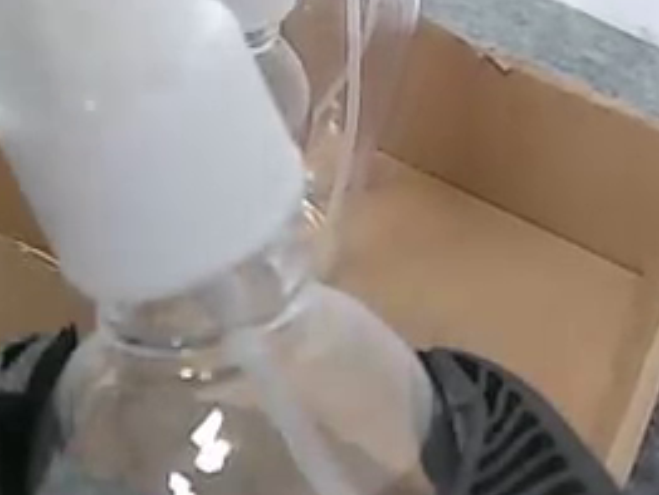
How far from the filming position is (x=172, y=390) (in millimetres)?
117

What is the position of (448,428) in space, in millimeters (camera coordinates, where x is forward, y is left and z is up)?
(122, -12, -19)

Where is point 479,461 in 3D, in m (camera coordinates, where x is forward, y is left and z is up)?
(0.113, -0.014, -0.020)

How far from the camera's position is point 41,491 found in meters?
0.121

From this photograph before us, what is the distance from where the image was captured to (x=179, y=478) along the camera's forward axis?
11.7 centimetres

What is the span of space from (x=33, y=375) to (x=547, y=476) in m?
0.056

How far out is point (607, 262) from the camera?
1.089 feet

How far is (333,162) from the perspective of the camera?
0.301 m

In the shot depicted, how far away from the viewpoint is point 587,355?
304mm

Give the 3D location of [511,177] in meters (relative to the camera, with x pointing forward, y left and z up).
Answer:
(0.338, -0.054, 0.021)

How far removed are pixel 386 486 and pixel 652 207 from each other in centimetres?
21.9

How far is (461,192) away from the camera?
1.113ft

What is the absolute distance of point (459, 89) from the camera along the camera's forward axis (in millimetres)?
337

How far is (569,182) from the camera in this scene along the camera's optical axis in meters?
0.330
